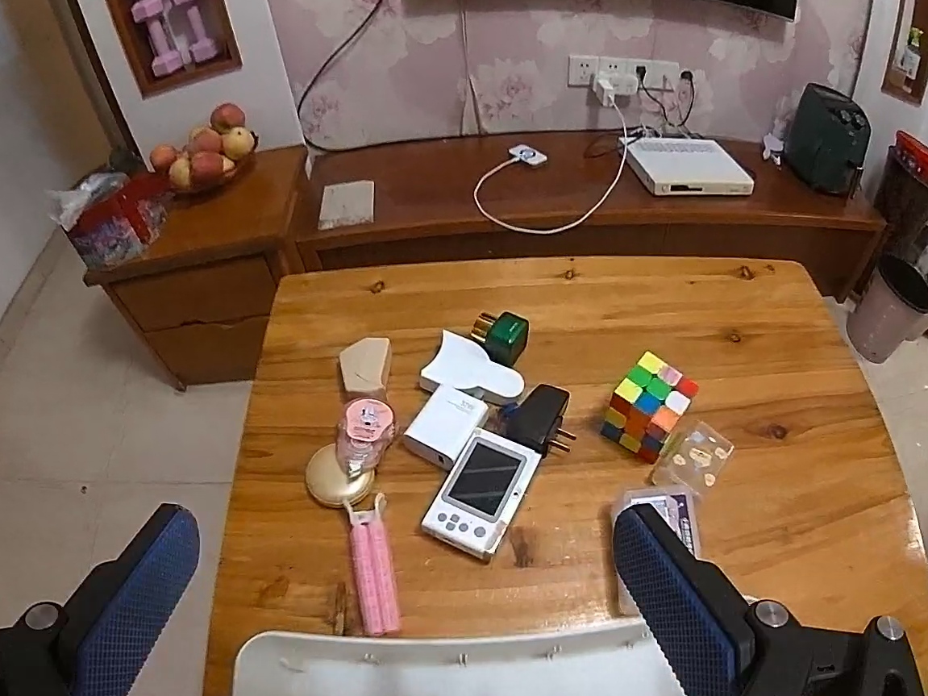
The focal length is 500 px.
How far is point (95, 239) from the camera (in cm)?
85.2
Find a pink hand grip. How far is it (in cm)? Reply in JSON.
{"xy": [380, 573], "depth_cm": 31.6}
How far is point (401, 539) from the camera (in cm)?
35.2
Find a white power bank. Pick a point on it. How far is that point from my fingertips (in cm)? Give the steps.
Where the fingertips would meet: at (400, 495), depth ≈ 13.1 cm
White power bank: at (445, 429), depth ≈ 37.4 cm
Ahead = object depth − fingertip depth = 37.4 − 13.1 = 24.3 cm
Right of the fingertips ≈ 3.3 cm
Down from the fingertips ≈ 1.3 cm
Straight-line distance = √(ahead² + right² + down²) = √(24.3² + 3.3² + 1.3²) = 24.6 cm
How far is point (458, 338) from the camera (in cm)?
43.3
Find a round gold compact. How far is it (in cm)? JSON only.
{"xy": [340, 477], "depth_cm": 36.9}
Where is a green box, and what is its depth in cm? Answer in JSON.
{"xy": [503, 338], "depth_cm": 40.9}
